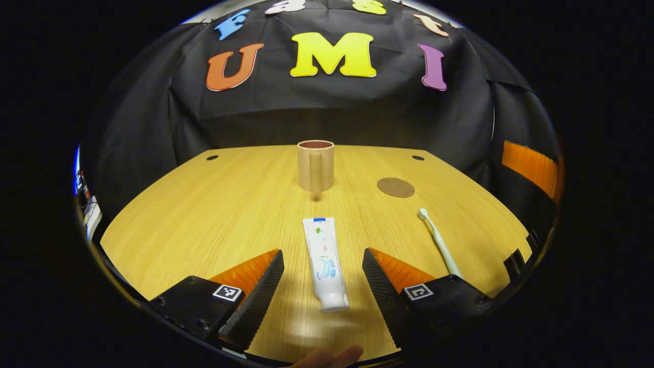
Along the camera's viewing axis, point (330, 174) is thirty-two centimetres out.
Along the camera's viewing axis, point (335, 95) is fifty-three centimetres out.
The distance between the lens and point (204, 99) is forty-eight centimetres.
From point (415, 197) to point (330, 174) it is nineteen centimetres.
